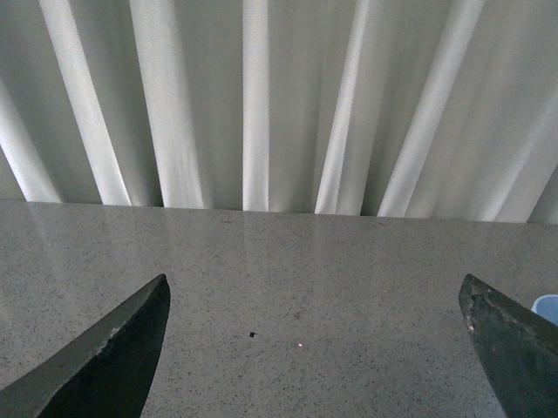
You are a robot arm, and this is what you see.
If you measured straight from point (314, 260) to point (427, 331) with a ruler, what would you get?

0.185 m

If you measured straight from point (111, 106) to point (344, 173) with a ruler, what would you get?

0.393 m

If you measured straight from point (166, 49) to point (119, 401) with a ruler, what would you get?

0.504 m

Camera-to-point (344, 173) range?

0.598 m

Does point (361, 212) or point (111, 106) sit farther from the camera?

point (361, 212)

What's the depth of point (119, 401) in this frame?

0.074 m

